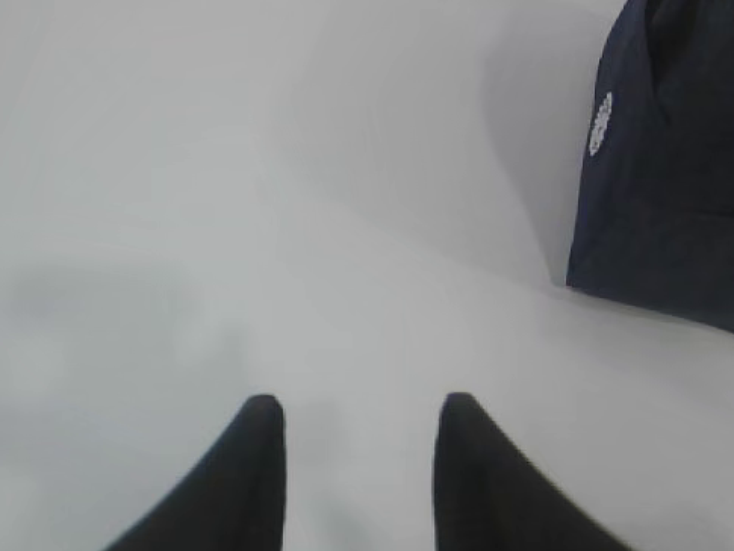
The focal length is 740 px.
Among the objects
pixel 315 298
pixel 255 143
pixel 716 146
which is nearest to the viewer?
pixel 716 146

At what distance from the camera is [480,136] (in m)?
0.494

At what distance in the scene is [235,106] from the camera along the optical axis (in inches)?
20.31

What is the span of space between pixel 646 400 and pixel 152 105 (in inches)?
14.58

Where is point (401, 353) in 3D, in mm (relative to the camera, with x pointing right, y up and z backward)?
(19, -42, -403)

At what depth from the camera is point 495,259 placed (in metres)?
0.437

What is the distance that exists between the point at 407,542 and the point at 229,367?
0.423 ft

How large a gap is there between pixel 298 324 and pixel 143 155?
173mm

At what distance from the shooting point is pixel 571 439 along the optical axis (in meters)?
0.374

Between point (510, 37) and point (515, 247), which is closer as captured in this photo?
point (515, 247)

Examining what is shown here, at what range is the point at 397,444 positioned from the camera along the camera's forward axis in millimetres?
374

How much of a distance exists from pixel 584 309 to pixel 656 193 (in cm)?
9.5

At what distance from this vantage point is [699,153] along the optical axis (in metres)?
0.320

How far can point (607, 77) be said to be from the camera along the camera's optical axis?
1.401ft

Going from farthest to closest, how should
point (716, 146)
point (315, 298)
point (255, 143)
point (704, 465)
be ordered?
1. point (255, 143)
2. point (315, 298)
3. point (704, 465)
4. point (716, 146)

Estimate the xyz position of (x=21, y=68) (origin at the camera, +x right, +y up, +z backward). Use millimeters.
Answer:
(-256, 153, -545)

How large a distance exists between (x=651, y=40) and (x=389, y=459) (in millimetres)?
232

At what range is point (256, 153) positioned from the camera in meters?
0.490

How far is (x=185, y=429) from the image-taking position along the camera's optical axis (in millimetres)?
381

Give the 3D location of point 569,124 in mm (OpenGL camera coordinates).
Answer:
(135, 100, -499)

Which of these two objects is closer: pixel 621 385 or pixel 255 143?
pixel 621 385

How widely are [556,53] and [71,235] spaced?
1.168 feet

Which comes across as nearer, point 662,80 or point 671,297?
point 662,80
